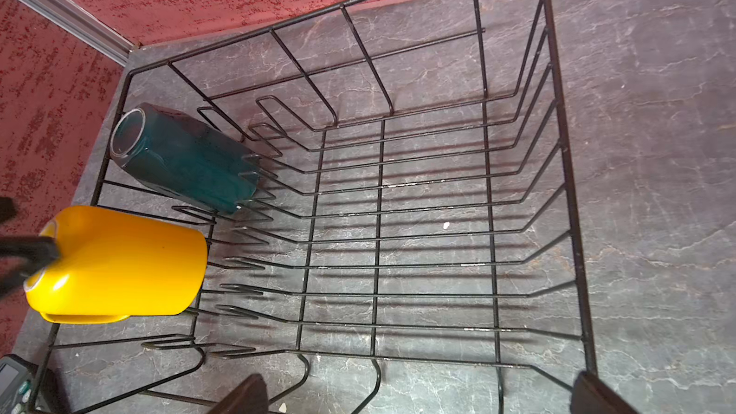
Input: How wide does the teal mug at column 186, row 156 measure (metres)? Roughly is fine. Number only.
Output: 0.08
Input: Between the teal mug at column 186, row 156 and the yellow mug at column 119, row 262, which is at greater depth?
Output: teal mug
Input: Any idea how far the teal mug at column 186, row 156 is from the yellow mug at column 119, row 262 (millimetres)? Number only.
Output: 103
